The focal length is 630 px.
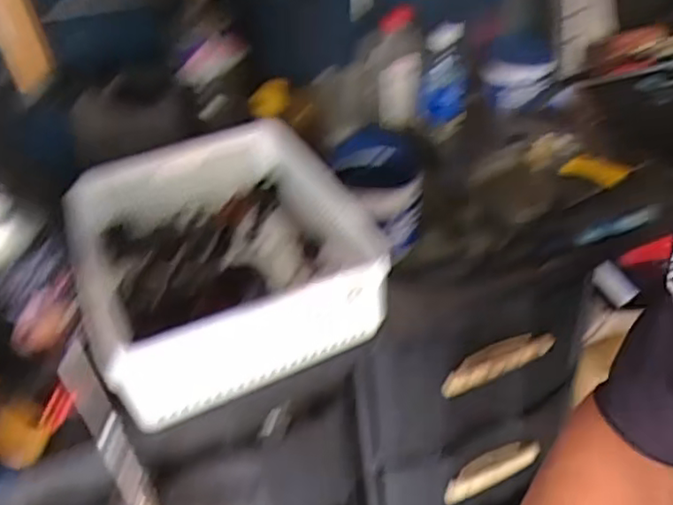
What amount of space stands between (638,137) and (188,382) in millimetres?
720

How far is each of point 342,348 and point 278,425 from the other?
0.105 meters

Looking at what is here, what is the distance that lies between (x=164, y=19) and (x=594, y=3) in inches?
24.26

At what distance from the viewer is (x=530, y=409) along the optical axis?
2.725 feet

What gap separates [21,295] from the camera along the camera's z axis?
0.563m

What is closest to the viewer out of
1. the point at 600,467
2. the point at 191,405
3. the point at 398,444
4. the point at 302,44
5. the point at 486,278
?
the point at 600,467

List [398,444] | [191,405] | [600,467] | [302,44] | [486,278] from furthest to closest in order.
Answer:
[302,44]
[398,444]
[486,278]
[191,405]
[600,467]

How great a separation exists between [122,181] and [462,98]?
488mm

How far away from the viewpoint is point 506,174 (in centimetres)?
85.6

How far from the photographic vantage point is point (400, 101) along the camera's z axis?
898mm

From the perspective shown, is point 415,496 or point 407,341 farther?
point 415,496

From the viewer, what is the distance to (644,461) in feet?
1.217

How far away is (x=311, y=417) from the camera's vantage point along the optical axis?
647mm

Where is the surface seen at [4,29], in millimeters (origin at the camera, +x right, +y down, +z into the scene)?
(-246, -166, 482)

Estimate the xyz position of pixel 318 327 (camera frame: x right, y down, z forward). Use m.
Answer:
(-0.015, 0.066, 0.558)

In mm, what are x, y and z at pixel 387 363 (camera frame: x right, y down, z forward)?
(57, 123, 697)

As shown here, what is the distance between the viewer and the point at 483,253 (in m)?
0.697

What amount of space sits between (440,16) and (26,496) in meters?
0.868

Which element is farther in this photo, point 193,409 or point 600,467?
point 193,409

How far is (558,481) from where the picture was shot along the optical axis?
37.5cm

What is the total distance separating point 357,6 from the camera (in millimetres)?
882

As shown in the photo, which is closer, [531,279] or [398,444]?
[531,279]

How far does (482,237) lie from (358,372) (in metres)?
0.205
